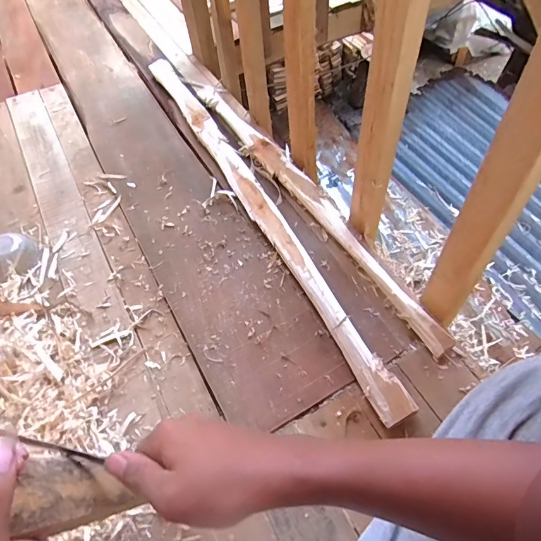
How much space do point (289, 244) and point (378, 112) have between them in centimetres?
24.7

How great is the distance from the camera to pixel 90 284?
0.717m

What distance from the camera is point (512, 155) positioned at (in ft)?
1.336

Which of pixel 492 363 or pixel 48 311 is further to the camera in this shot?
pixel 492 363

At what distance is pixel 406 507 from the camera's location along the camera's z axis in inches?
11.08

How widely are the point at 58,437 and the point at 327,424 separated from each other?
0.361 meters

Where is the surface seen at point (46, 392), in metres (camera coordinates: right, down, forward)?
(-0.322, 0.175, 0.591)

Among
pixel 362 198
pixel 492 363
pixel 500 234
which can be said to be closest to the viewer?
pixel 500 234

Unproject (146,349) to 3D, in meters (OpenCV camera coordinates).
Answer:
(-0.193, 0.122, 0.640)

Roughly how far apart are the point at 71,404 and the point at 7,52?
3.787 feet

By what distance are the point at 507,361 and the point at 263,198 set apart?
0.817 metres

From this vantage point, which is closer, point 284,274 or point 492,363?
point 284,274

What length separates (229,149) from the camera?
84.8cm

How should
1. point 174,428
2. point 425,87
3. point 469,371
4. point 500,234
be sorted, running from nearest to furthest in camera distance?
point 174,428, point 500,234, point 469,371, point 425,87

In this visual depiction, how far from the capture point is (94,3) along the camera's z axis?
138.3cm

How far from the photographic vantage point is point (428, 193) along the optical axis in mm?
1397

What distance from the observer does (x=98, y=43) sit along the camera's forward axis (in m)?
1.223

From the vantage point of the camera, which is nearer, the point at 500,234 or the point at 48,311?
the point at 500,234

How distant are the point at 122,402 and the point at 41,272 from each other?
0.311m

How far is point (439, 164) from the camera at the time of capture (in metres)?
1.444

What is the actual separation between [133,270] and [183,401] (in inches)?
10.30

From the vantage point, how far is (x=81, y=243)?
2.540ft

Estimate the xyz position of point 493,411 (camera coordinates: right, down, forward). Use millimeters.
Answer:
(207, 131, 382)
